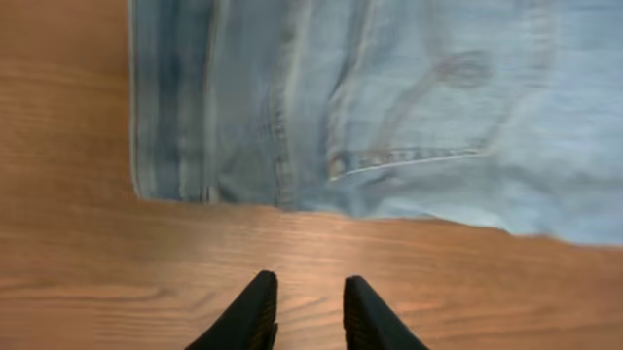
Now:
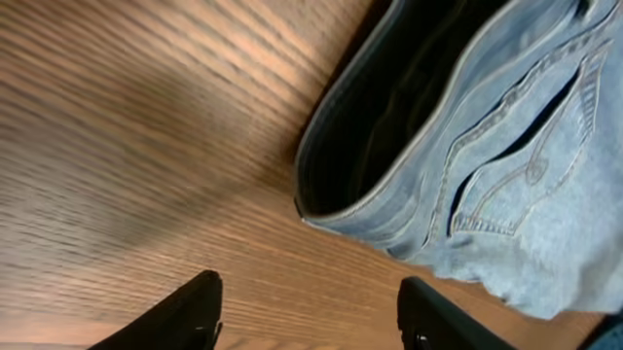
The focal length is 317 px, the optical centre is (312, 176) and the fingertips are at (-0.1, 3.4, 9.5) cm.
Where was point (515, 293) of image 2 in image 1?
[499, 218]
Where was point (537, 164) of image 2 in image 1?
[458, 63]
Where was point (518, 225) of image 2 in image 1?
[491, 137]
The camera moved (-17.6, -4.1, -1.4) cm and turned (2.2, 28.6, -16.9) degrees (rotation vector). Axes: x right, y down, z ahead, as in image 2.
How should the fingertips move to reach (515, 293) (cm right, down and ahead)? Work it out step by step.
Same point in image 1: (499, 218)
Lens distortion: small
Corrected for the turn = (499, 218) rotated by (-2.2, -28.6, 16.9) degrees = (307, 249)
Shift in x = 307 - 515 = -208 px
Pixels from centre = 307 - 312 = -5 px
Depth = (focal length * move right - pixels from centre * move ahead) / shift = (317 * (-17.6) - (-5) * (-1.4)) / (-208) = (-5579.2 - 7) / (-208) = -5586.2 / (-208) = 26.9 cm
Right of the camera ≈ 17.4 cm
Down from the camera ≈ 10.1 cm
From the fingertips = (right, down, depth) - fingertips = (17.4, 10.1, 26.9) - (-0.1, 3.4, 9.5) = (17.5, 6.7, 17.4) cm
Between the fingers? no
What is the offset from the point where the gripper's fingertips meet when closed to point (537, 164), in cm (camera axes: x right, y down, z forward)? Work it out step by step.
Same point in image 1: (458, 63)
Lens distortion: small
Corrected for the turn = (458, 63) rotated by (-2.2, -28.6, 16.9) degrees = (313, 108)
Shift in x = 313 - 537 = -224 px
Pixels from centre = 313 - 312 = 1 px
Depth = (focal length * move right - pixels from centre * move ahead) / shift = (317 * (-17.6) - 1 * (-1.4)) / (-224) = (-5579.2 - (-1.4)) / (-224) = -5577.8 / (-224) = 24.9 cm
Right of the camera ≈ 17.9 cm
Down from the camera ≈ -0.9 cm
From the fingertips = (right, down, depth) - fingertips = (17.9, -0.9, 24.9) - (-0.1, 3.4, 9.5) = (18.0, -4.3, 15.4) cm
Between the fingers? no
